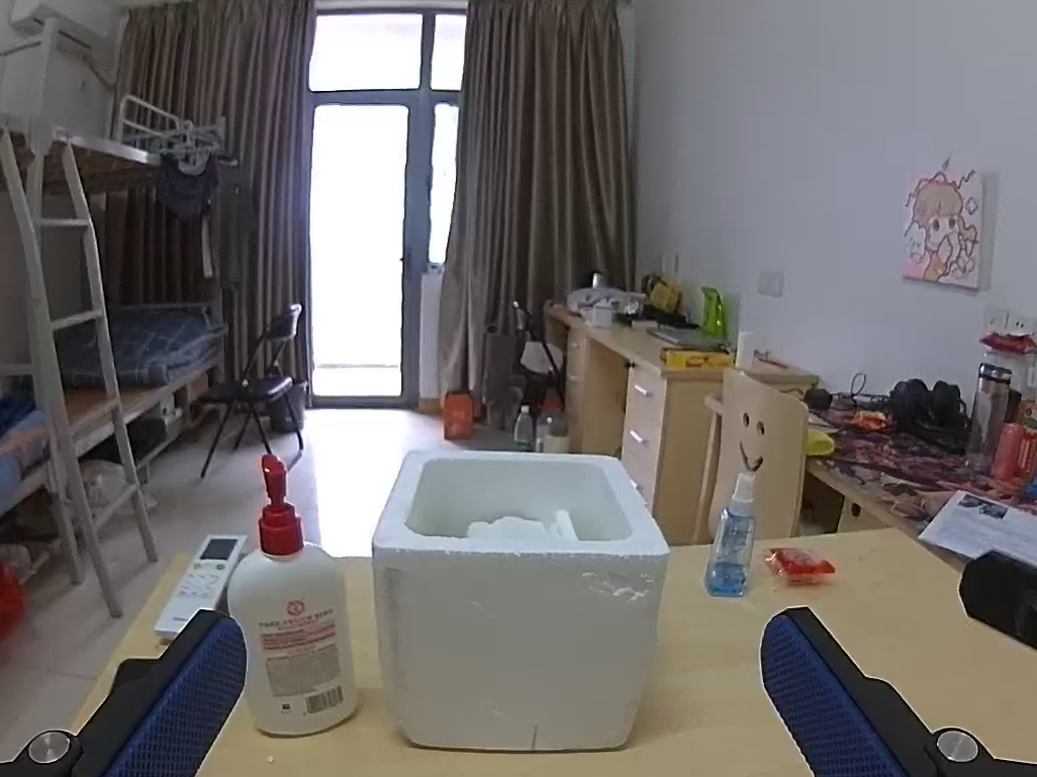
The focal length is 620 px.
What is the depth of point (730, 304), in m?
2.495
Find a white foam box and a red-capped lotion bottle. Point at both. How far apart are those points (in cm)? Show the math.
White foam box: pixel (520, 640), depth: about 36.1 cm
Red-capped lotion bottle: pixel (295, 640), depth: about 36.5 cm
Offset across the image: about 14.2 cm
Depth offset = 36.5 - 36.1 = 0.4 cm
Straight-line distance = sqrt(offset across the image^2 + depth offset^2) = sqrt(14.2^2 + 0.4^2) = 14.2 cm
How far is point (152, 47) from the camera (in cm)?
295.2
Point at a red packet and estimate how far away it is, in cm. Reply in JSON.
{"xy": [798, 565], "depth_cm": 61.4}
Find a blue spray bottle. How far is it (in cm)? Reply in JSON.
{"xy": [729, 535], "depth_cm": 58.9}
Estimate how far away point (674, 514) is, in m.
1.943
